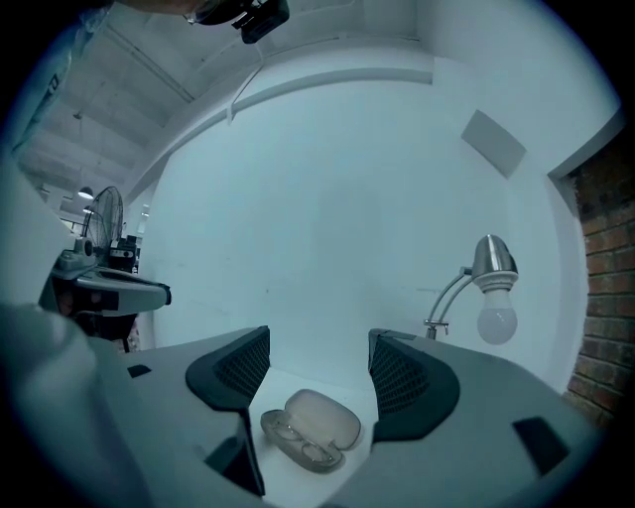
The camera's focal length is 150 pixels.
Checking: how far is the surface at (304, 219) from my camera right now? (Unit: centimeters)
45.5
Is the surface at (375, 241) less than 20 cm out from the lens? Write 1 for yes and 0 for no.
0
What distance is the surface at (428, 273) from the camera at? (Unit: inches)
13.3
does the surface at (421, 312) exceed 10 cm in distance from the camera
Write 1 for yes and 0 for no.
1
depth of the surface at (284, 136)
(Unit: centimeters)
54.9
